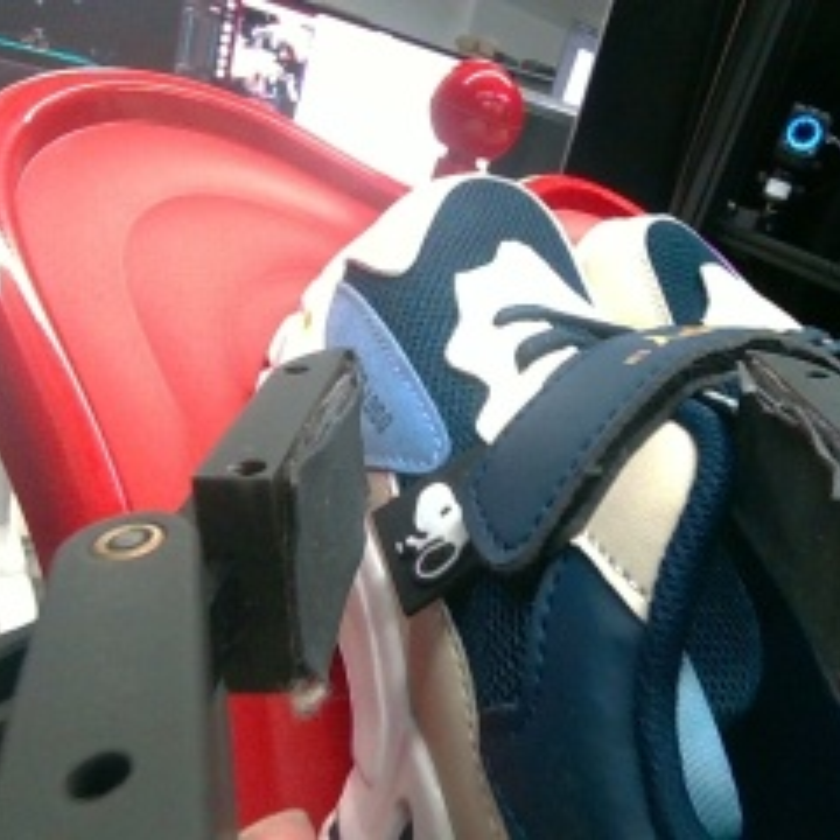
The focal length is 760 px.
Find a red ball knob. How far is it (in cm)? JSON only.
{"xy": [474, 106], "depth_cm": 25.2}
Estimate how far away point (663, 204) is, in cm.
140.8
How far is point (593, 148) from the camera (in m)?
1.438
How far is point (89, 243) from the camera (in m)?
0.176
